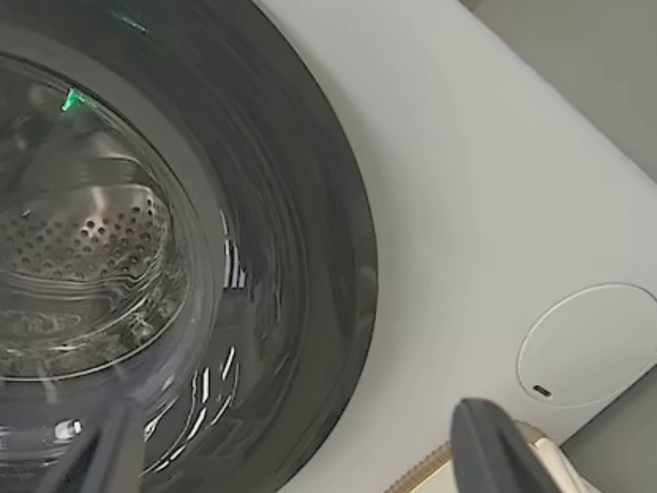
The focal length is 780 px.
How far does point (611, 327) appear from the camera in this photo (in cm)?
54.9

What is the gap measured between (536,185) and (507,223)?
0.094ft

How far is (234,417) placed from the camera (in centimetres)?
49.2

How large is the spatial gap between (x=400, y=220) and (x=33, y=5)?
23.5 cm

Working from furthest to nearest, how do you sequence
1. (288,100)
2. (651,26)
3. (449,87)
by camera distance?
(651,26) > (449,87) > (288,100)

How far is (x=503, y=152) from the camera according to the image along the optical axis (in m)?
0.464

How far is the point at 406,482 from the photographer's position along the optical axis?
555mm

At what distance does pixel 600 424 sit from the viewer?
2.001ft

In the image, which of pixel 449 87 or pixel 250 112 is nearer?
pixel 250 112

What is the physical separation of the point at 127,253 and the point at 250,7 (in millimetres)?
211

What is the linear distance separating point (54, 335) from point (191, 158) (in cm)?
18.3

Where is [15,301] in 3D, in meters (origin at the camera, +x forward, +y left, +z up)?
(0.512, 0.212, -0.037)

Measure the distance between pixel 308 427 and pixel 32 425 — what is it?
0.658ft

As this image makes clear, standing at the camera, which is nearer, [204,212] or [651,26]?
[204,212]

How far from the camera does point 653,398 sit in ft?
1.930

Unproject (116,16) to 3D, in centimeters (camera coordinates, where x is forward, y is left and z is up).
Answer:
(35.7, 9.7, 10.5)

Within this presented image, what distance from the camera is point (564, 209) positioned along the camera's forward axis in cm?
49.3

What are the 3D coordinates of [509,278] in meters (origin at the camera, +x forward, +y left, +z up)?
(0.512, -0.115, -0.021)

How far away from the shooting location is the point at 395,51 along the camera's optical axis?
16.64 inches

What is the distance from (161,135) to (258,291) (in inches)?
4.11

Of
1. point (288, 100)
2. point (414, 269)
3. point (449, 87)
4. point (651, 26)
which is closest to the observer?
point (288, 100)

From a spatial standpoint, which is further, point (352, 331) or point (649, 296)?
point (649, 296)

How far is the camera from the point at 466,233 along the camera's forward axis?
49.0cm
